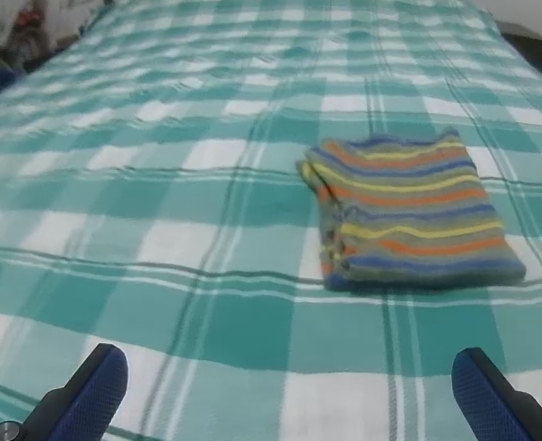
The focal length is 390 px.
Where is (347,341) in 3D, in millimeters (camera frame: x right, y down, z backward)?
(57, 90, -277)

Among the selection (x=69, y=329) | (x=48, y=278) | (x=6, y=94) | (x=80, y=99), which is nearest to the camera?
(x=69, y=329)

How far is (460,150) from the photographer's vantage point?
0.442 metres

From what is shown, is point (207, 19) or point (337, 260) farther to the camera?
point (207, 19)

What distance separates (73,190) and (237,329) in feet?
1.061

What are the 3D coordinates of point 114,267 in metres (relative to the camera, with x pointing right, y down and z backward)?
(-0.153, 0.045, -0.355)

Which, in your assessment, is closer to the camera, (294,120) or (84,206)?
(84,206)

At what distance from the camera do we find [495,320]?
27.1 centimetres

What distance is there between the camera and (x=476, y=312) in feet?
0.924

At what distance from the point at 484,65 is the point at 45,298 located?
38.85 inches

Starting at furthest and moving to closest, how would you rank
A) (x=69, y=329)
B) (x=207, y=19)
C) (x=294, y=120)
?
1. (x=207, y=19)
2. (x=294, y=120)
3. (x=69, y=329)

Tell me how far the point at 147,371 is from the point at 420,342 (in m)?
0.207

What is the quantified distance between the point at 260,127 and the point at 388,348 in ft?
1.241

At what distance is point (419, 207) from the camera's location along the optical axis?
382 mm

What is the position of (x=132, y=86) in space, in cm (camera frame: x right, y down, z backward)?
(-31.4, -30.3, -80.4)

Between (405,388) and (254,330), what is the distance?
12.2cm

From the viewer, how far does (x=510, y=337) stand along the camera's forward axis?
258 mm

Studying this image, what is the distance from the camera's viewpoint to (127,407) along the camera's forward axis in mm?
240

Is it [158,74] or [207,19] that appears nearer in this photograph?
[158,74]

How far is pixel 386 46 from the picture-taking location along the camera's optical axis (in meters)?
0.966

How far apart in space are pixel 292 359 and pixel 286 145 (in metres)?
0.312

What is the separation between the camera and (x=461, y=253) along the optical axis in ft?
1.062

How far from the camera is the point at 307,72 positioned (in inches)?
30.57
